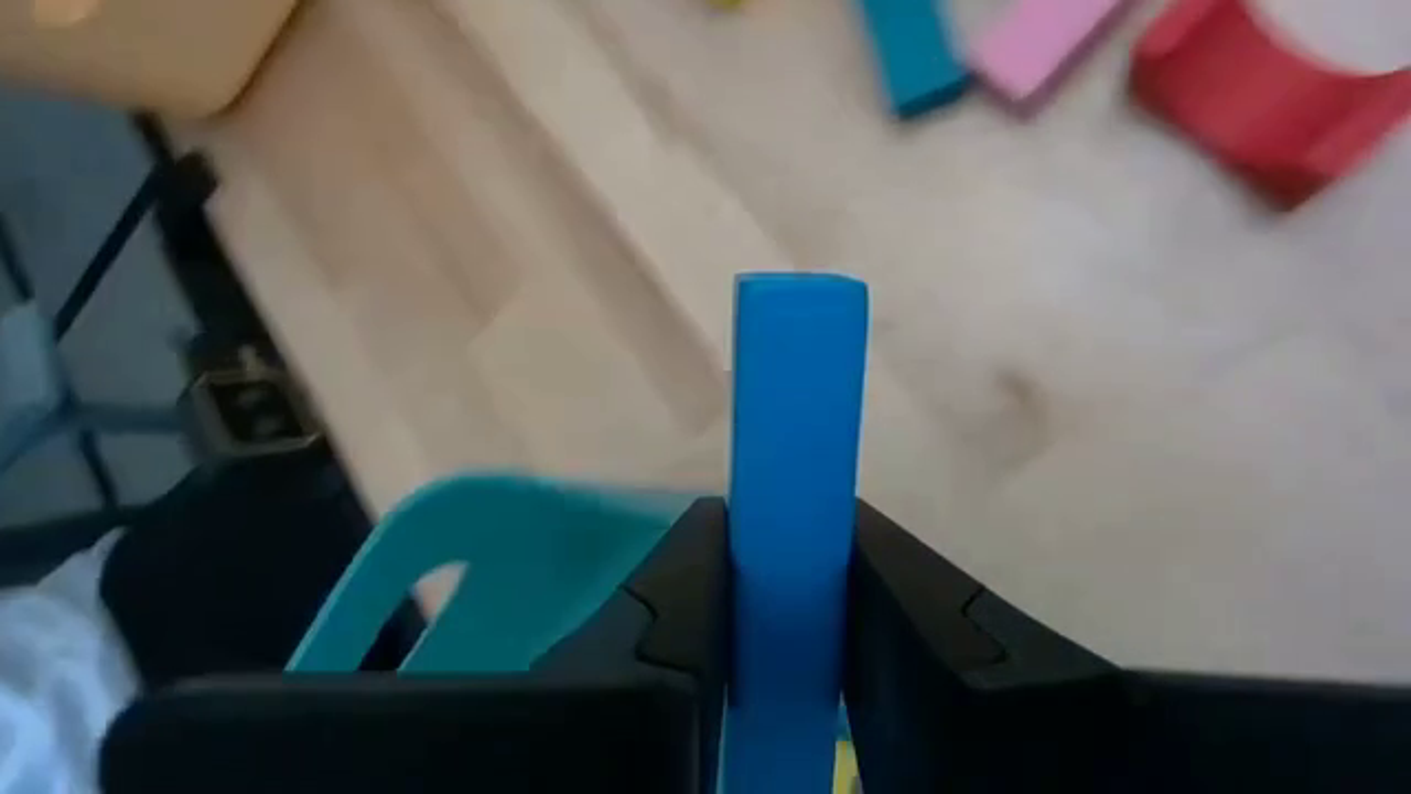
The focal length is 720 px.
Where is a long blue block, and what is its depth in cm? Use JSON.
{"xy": [922, 69], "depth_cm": 22.4}
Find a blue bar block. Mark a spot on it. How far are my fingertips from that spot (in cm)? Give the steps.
Where the fingertips would meet: at (779, 522), depth ≈ 10.9 cm
Blue bar block: at (801, 312), depth ≈ 8.2 cm
Ahead = object depth - fingertip depth = 8.2 - 10.9 = -2.7 cm
Right of the fingertips ≈ 0.0 cm
Down from the fingertips ≈ -2.9 cm
Distance = √(ahead² + right² + down²) = √((-2.7)² + 0.0² + (-2.9)²) = 4.0 cm
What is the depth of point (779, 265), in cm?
25.9
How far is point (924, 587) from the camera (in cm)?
7.4
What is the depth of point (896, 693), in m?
0.071
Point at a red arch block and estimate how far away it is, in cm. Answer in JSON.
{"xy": [1290, 117], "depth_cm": 18.2}
